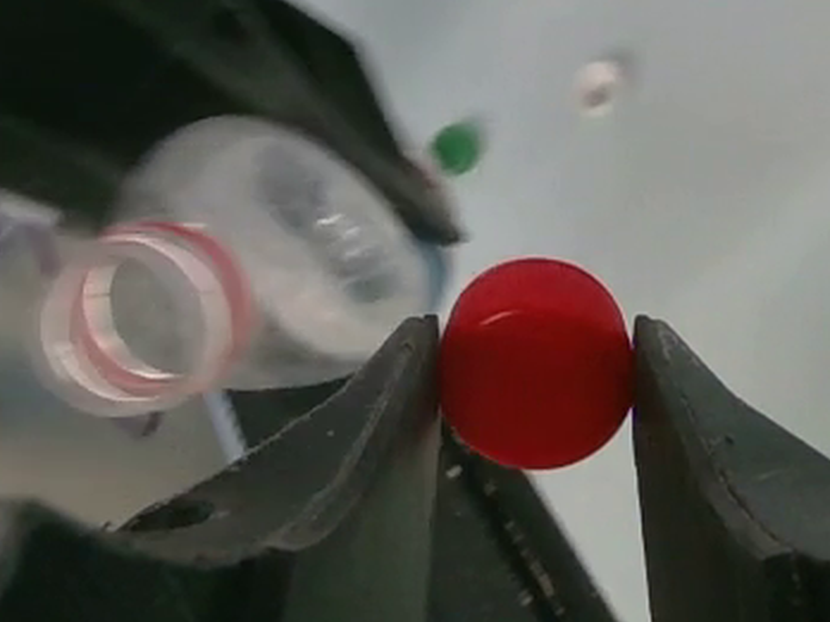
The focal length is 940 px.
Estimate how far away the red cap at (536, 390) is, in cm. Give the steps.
True size ≈ 3.2 cm
Edge pixels: (536, 258), (536, 470)
Size in the image = 470 − 258 = 212 px
Depth = focal length × true size / size in the image = 940 × 3.2 / 212 = 14.2 cm
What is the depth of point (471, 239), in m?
0.545
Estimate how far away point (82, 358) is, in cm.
15.0
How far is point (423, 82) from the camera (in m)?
0.615
